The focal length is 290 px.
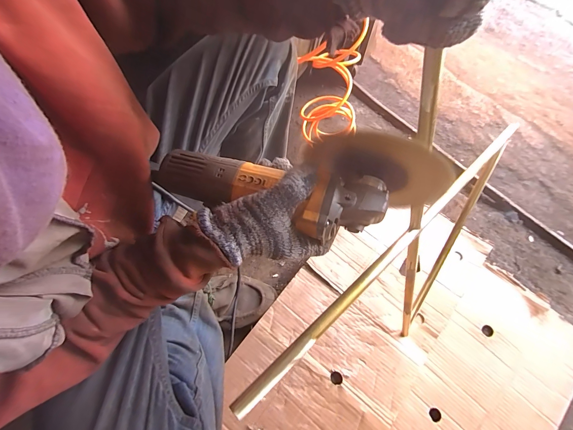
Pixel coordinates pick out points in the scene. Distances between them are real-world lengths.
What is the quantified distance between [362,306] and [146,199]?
520 millimetres

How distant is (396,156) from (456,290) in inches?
21.51

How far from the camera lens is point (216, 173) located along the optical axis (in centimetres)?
32.3

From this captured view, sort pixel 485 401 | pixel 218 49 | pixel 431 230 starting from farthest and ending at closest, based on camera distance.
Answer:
pixel 431 230, pixel 485 401, pixel 218 49

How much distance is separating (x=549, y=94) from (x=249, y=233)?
1.41 metres

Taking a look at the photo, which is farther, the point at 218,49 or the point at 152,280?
the point at 218,49

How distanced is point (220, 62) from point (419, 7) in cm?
30.7

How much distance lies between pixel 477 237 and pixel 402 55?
0.69 meters

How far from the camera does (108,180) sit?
319 millimetres

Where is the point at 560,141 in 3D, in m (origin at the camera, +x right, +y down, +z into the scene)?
(0.875, -0.236, 0.918)

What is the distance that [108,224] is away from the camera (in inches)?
13.31

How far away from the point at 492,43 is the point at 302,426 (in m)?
1.63

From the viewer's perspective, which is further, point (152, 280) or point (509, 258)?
point (509, 258)

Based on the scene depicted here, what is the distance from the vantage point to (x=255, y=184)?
31.2 centimetres

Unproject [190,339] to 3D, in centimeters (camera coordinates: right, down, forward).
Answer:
(-15.5, 20.1, 46.4)

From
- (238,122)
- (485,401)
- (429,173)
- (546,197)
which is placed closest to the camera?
(429,173)

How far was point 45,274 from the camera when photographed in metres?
0.22

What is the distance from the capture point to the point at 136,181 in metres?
0.33

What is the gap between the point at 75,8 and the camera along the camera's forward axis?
0.23 meters

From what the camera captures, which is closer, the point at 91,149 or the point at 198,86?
the point at 91,149

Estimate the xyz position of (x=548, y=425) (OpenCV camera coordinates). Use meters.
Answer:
(0.523, 0.419, 0.572)

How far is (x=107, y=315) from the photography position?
29.2cm

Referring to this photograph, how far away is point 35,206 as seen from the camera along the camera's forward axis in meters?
0.13
